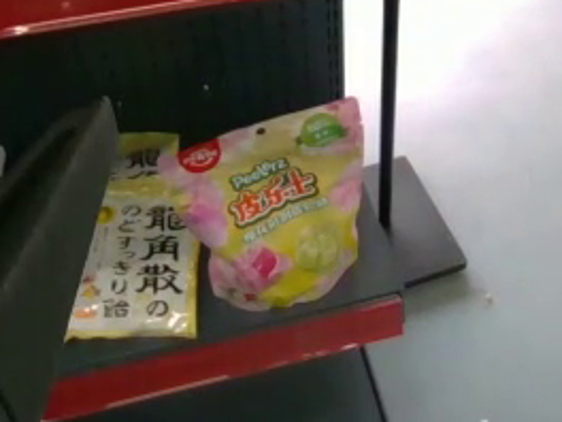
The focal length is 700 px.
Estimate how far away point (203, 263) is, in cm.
73.7
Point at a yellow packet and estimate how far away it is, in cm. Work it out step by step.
Location: (267, 182)
Edge pixels: (201, 240), (360, 186)
Span in pixels = √((360 − 201)² + (240 − 186)²) = 168 px
Real span ≈ 15.5 cm
Depth = focal length × real span ÷ span in pixels = 700 × 15.5 ÷ 168 = 64.6 cm
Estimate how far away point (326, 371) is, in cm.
113.0
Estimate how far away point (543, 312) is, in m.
1.41
